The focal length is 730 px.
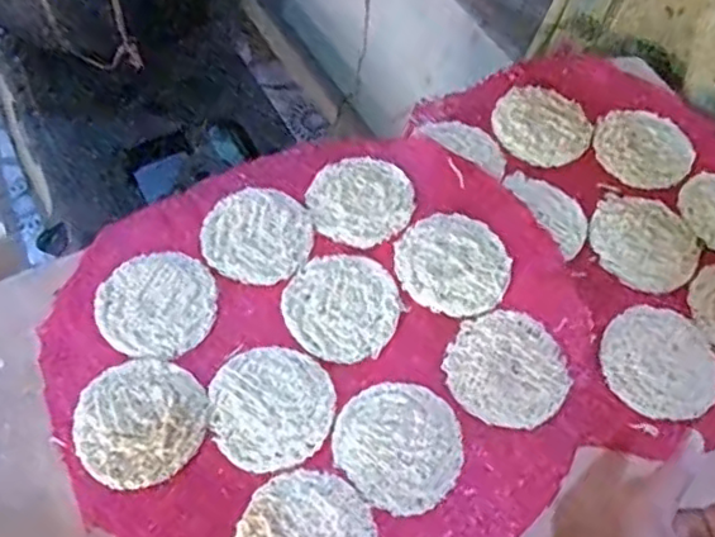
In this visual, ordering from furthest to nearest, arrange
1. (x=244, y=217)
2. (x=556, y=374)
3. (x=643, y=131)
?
(x=643, y=131)
(x=244, y=217)
(x=556, y=374)

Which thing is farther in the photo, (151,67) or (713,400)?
(151,67)

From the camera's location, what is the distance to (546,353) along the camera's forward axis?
494 mm

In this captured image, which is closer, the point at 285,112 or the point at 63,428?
the point at 63,428

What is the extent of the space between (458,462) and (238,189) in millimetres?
261

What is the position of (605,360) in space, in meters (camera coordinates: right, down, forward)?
(0.169, 0.063, 0.499)

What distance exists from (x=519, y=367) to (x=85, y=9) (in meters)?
0.843

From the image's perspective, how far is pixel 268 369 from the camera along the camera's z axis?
18.92 inches

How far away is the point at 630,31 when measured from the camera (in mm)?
694

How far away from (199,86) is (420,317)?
0.824m

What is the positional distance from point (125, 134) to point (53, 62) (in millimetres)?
145

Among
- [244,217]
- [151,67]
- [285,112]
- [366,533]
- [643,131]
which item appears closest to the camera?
[366,533]

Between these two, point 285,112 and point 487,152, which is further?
point 285,112

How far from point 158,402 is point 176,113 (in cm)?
82.6

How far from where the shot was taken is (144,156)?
119.0cm

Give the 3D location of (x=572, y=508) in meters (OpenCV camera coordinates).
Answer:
(0.133, 0.148, 0.452)

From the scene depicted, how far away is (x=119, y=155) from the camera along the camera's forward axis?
1.166 meters

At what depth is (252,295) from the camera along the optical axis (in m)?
0.510

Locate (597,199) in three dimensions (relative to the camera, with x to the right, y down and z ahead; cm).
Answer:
(18.9, -5.4, 57.4)

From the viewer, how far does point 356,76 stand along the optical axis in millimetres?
1329

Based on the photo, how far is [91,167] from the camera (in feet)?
3.731

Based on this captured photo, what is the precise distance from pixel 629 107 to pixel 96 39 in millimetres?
774

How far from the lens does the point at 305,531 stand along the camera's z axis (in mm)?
427
